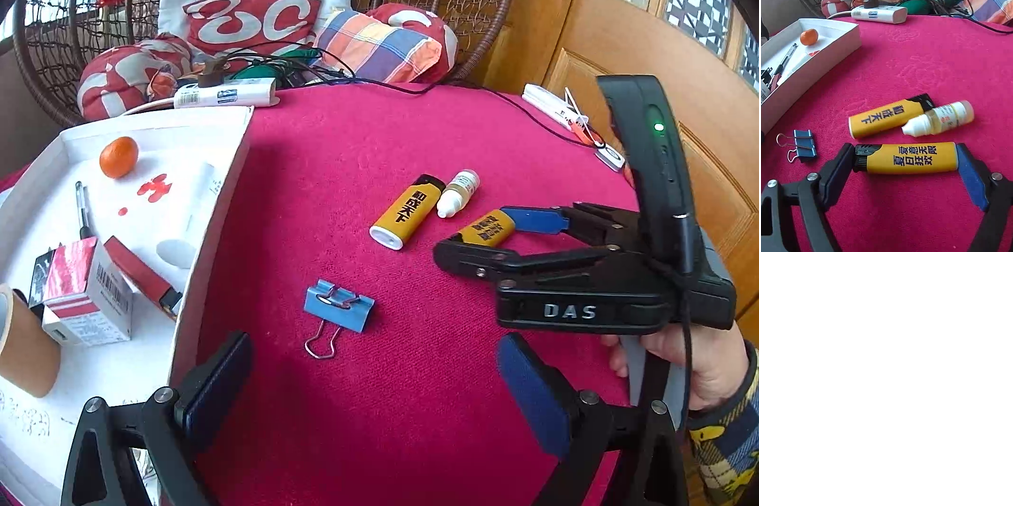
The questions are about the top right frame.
The width across the small dropper bottle at (938, 120) works out to twenty-two millimetres.
End to end, the small dropper bottle at (938, 120) spans about sixty-four millimetres.
Along the camera's viewing axis, the yellow lighter at (911, 157) is one hundred seven millimetres out.
